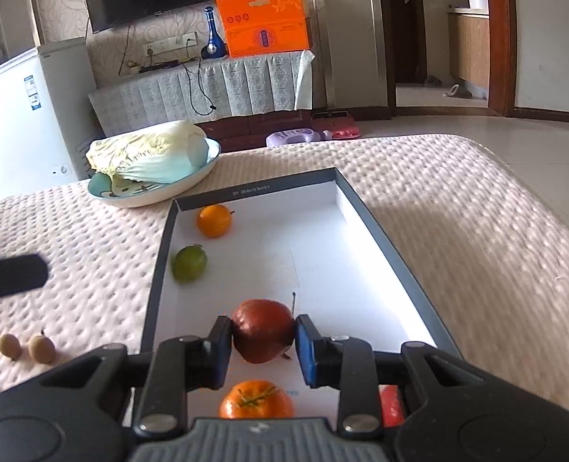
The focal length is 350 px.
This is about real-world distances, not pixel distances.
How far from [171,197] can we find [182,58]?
1.82m

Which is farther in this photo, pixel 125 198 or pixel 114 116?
pixel 114 116

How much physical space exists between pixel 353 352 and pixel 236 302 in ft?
0.61

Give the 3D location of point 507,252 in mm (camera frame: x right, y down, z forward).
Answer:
(206, 18, 272)

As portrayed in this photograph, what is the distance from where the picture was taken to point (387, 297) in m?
0.25

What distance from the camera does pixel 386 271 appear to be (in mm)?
249

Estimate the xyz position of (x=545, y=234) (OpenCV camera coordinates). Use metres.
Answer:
(0.271, 0.001, 0.283)

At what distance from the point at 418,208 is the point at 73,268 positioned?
38.0 centimetres

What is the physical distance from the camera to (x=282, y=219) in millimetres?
352

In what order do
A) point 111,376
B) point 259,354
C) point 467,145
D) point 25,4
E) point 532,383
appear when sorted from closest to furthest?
point 111,376 < point 259,354 < point 532,383 < point 467,145 < point 25,4

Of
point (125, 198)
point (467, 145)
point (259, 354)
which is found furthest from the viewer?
point (467, 145)

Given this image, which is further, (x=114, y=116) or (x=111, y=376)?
(x=114, y=116)

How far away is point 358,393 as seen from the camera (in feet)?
0.22

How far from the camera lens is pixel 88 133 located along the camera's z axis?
1.74 meters

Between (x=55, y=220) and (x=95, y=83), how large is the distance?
6.104 ft

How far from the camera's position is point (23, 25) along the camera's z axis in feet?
5.15

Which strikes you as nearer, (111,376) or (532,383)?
(111,376)

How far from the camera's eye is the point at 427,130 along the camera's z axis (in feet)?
6.31

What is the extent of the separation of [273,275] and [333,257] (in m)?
0.06

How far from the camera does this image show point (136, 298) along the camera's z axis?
11.10 inches

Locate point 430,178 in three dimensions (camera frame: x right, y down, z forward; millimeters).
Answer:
(183, -66, 402)

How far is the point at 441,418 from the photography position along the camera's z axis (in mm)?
54

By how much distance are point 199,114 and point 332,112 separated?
0.81 metres
